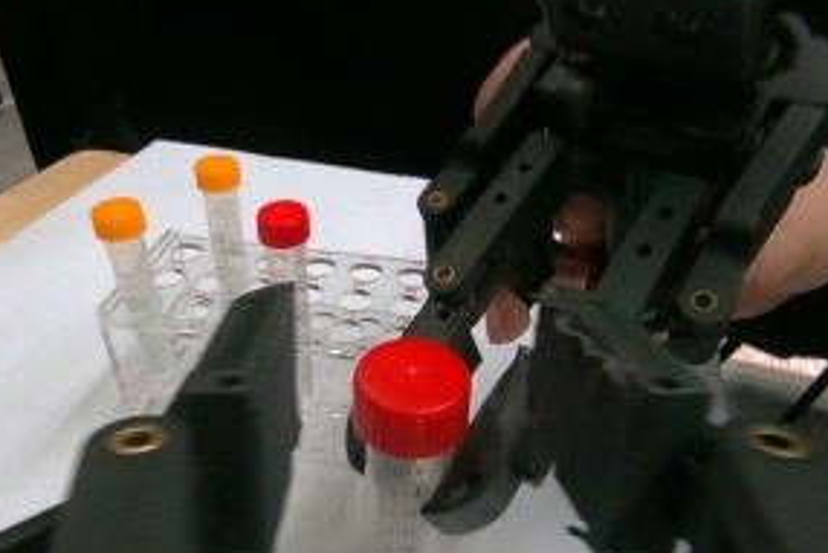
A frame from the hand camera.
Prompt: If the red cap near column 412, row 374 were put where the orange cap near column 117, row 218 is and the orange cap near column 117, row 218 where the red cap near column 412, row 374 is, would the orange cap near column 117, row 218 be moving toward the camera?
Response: Yes

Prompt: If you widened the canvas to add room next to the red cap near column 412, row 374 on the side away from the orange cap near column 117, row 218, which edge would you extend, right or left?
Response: Right

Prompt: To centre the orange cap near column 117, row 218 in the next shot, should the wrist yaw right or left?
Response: Left

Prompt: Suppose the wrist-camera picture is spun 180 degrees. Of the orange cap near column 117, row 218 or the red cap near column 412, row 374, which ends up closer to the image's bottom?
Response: The orange cap

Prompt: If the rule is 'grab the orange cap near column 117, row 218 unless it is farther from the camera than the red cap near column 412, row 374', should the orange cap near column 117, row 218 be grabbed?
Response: No

